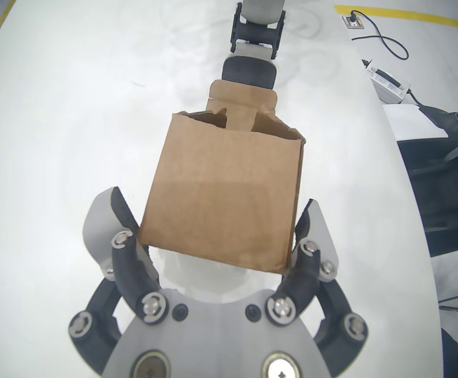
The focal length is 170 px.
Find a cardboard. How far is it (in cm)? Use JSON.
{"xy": [223, 197], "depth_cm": 9.7}
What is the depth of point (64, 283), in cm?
15.4
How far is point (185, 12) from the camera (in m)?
0.236
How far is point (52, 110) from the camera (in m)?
0.201
